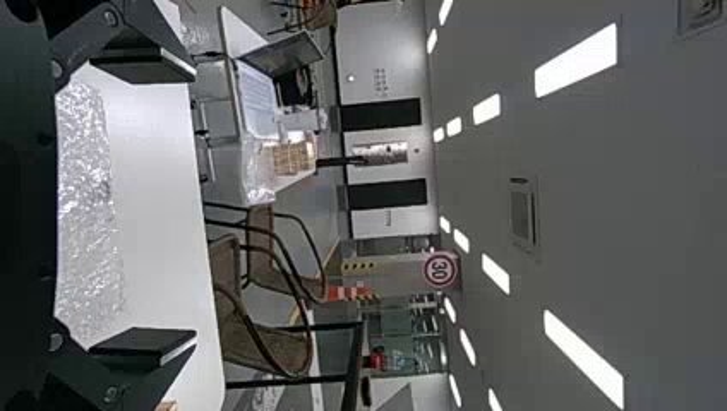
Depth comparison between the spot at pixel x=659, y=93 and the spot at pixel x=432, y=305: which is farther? spot at pixel x=432, y=305
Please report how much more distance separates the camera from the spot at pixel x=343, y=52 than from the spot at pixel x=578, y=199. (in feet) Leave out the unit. 23.3
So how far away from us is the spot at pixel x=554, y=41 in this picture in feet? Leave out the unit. 10.6
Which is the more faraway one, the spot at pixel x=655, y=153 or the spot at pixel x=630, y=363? spot at pixel x=630, y=363
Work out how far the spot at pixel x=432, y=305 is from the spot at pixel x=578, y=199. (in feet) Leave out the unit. 28.3
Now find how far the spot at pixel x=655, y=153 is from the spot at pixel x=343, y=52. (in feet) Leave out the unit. 30.1
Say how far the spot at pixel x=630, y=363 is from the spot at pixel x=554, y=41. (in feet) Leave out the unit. 8.6
